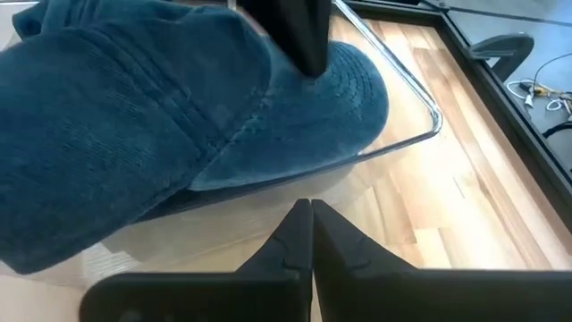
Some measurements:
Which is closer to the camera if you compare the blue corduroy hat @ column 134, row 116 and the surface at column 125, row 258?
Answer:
the blue corduroy hat @ column 134, row 116
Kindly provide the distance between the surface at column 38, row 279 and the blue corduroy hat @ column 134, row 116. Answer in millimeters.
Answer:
about 158 mm
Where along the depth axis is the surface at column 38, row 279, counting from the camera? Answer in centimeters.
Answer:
about 17.8 cm
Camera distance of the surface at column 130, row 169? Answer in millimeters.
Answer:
about 94 mm
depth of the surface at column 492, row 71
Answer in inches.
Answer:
about 14.8 in
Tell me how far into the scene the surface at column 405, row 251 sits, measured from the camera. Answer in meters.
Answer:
about 0.227 m
